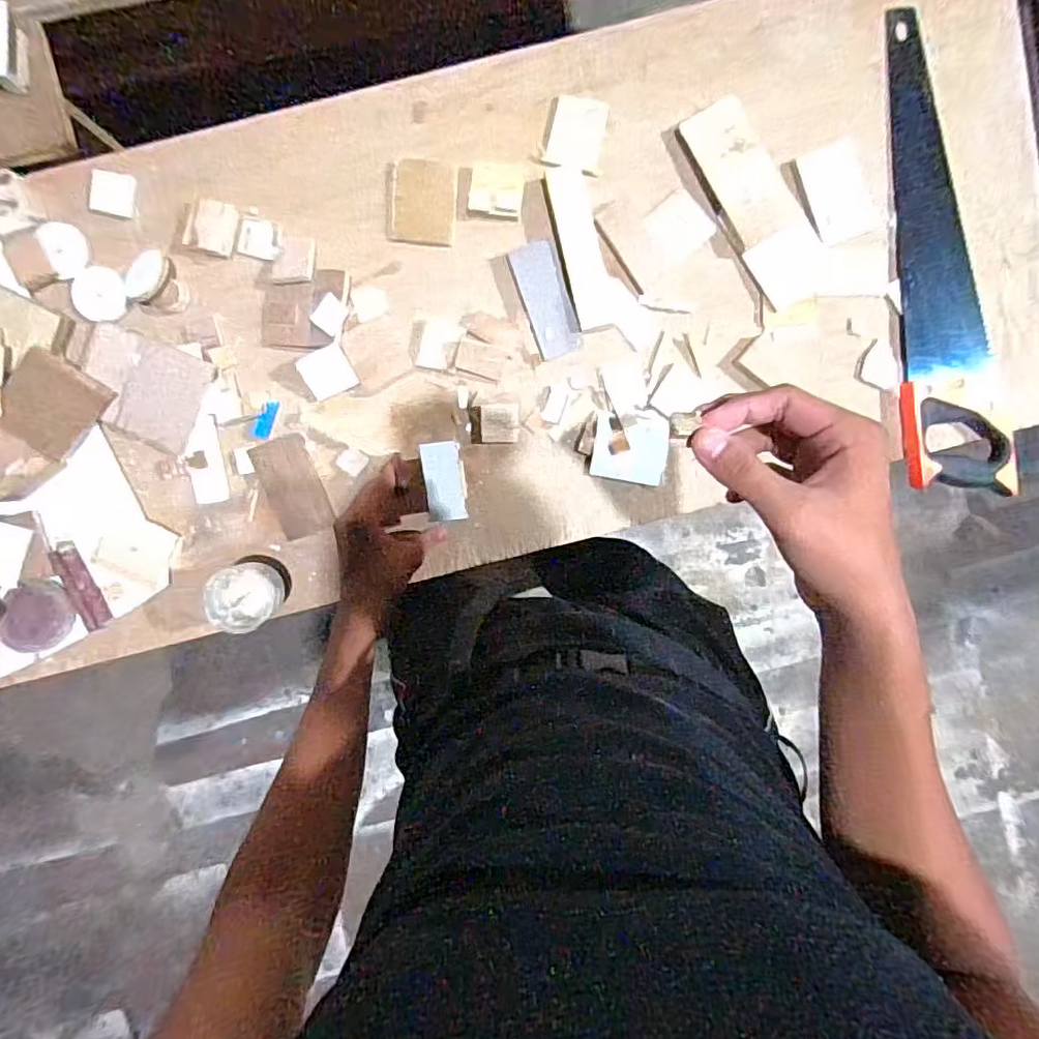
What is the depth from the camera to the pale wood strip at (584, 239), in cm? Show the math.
Edge pixels: (559, 167), (601, 329)
Actual span across the view ≈ 17.7 cm
Span in the image = sqrt((601 - 559)^2 + (329 - 167)^2) = 167 px
Focal length ≈ 590 px
Depth = focal length * actual span / span in the image = 590 * 17.7 / 167 = 62.5 cm
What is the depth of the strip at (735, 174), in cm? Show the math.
Edge pixels: (700, 111), (773, 235)
Actual span across the view ≈ 15.6 cm
Span in the image = sqrt((773 - 700)^2 + (235 - 111)^2) = 144 px
Depth = focal length * actual span / span in the image = 590 * 15.6 / 144 = 63.9 cm
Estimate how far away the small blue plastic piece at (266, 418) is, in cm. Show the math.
Edge pixels: (271, 401), (259, 439)
Actual span across the view ≈ 4.4 cm
Span in the image = sqrt((271 - 259)^2 + (439 - 401)^2) = 40 px
Depth = focal length * actual span / span in the image = 590 * 4.4 / 40 = 64.9 cm
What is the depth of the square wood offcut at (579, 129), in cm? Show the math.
Edge pixels: (583, 97), (569, 168)
Actual span across the view ≈ 7.7 cm
Span in the image = sqrt((583 - 569)^2 + (168 - 97)^2) = 72 px
Depth = focal length * actual span / span in the image = 590 * 7.7 / 72 = 63.1 cm
